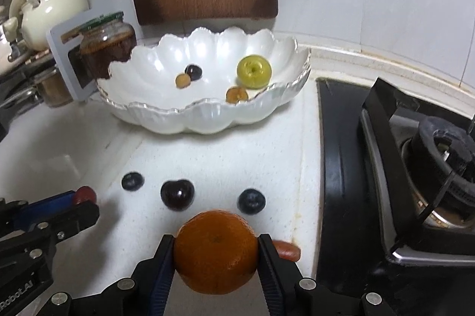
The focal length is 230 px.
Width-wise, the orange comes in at 4.1 centimetres.
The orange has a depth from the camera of 10.1 centimetres.
